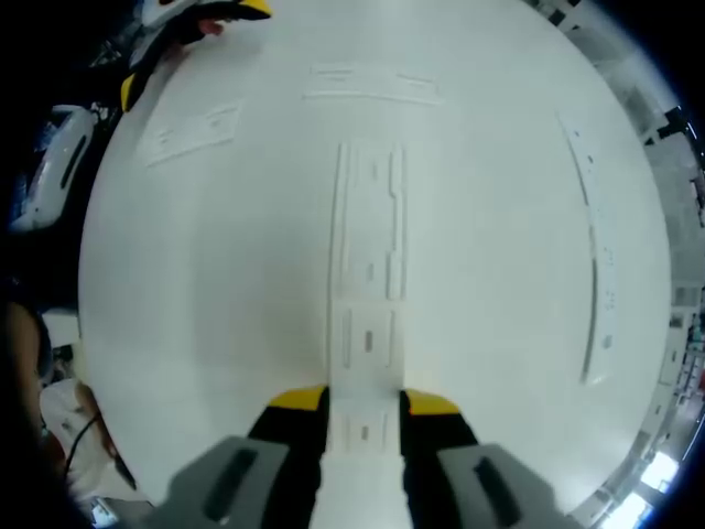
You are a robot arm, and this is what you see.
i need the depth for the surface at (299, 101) approximately 0.123 m
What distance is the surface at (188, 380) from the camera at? approximately 0.115 m
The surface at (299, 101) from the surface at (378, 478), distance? approximately 0.271 m
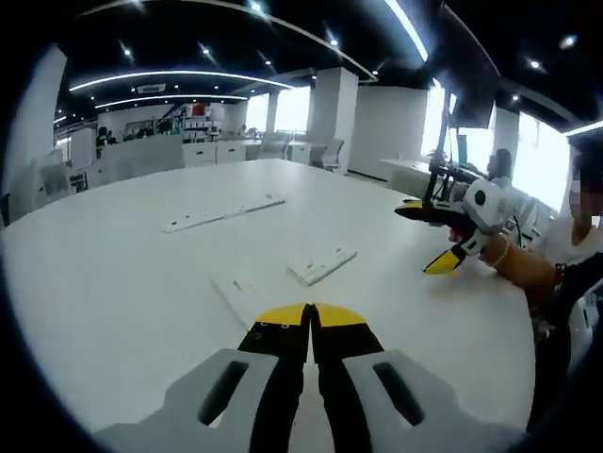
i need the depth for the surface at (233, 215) approximately 0.425 m
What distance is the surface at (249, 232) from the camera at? approximately 0.367 m
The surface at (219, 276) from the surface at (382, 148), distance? approximately 4.753 m
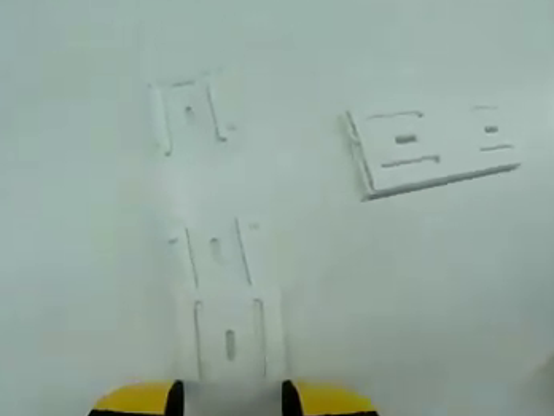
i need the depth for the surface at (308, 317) approximately 0.116 m
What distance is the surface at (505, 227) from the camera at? approximately 0.134 m
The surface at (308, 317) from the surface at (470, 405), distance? approximately 0.093 m
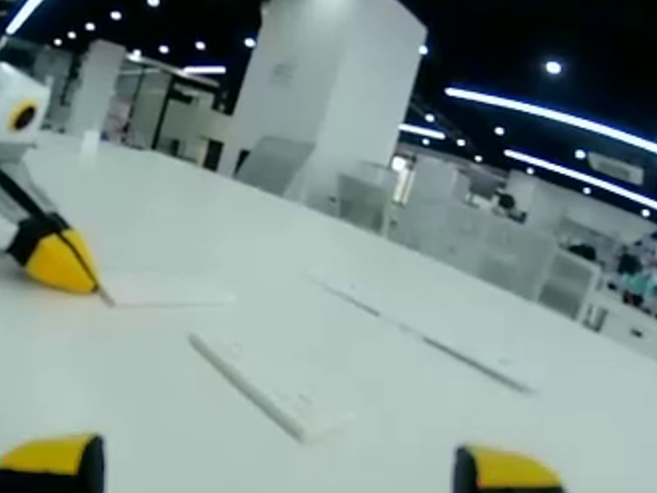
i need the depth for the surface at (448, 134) approximately 5.168 m
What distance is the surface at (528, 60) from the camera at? approximately 3.618 m
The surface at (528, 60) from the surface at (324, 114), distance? approximately 2.402 m
